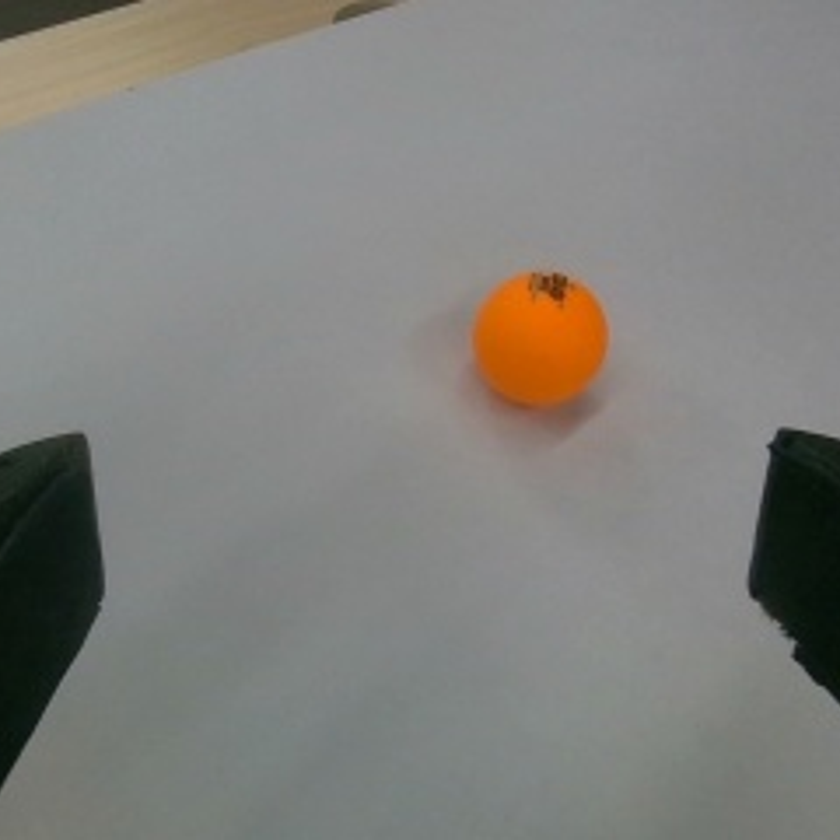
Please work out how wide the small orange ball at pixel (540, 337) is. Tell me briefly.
Something like 3.8 cm.
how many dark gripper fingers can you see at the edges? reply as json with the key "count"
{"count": 2}
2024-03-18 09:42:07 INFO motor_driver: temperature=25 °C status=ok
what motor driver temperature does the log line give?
the log line gives a motor driver temperature of 25 °C.
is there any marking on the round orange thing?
yes, it has a small dark brown printed mark near the top.
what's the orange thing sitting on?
it's sitting on a plain grey surface.
